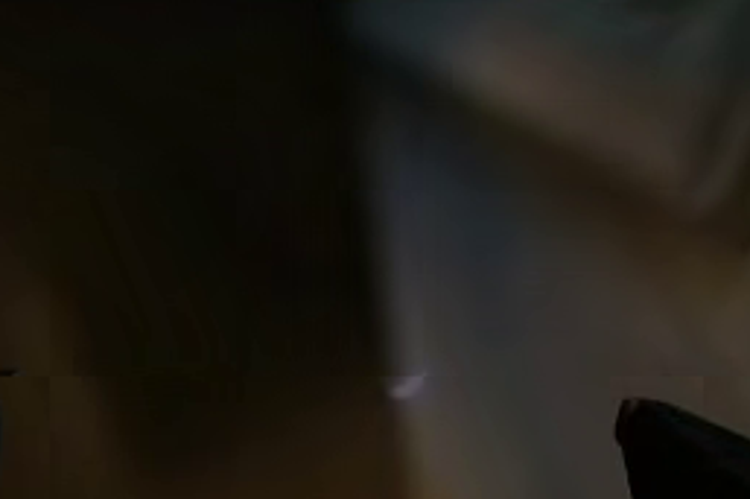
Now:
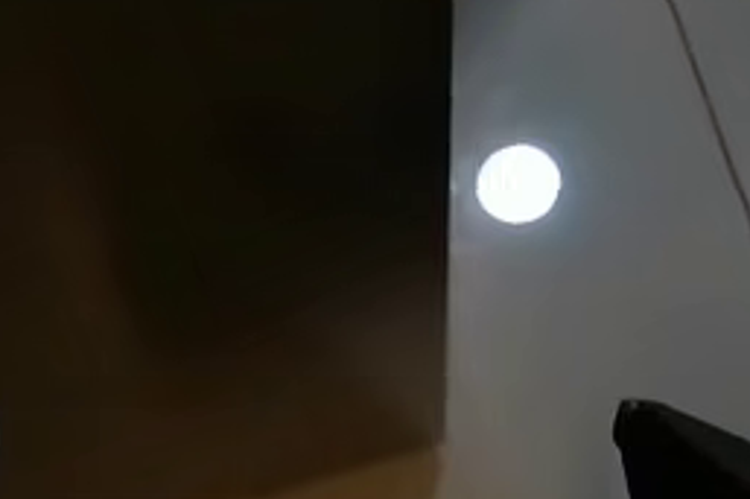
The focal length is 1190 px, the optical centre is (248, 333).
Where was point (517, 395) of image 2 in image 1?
[471, 463]
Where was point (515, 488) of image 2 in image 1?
out of view
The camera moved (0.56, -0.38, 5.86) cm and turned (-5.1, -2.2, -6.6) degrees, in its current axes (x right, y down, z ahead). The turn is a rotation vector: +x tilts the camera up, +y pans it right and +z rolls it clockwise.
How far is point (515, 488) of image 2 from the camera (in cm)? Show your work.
Match in image 1: out of view, so can't triangulate
Depth ≈ 72.2 cm
